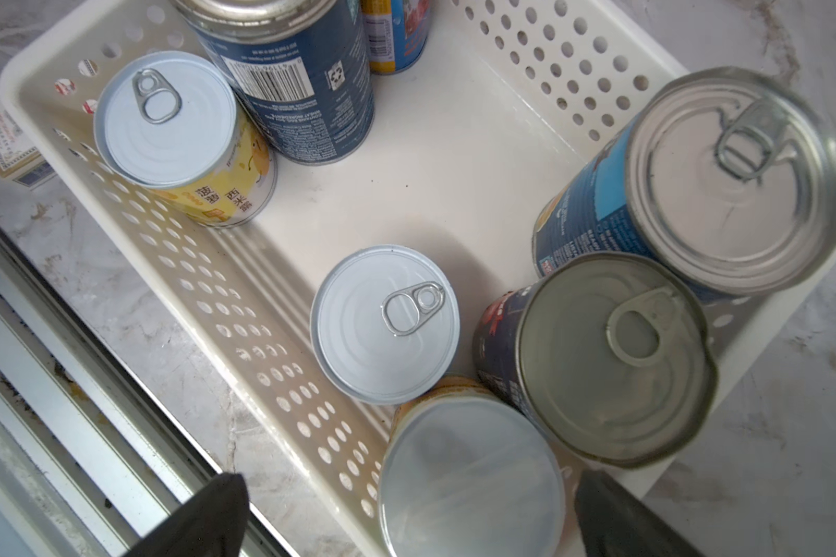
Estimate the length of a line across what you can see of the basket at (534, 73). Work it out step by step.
Real size ≈ 25.2 cm
Edges: (199, 345), (617, 9)
Size in the image = √((617 - 199)² + (345 - 9)²) = 536 px
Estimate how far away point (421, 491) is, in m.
0.140
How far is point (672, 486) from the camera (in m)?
0.226
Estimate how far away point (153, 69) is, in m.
0.193
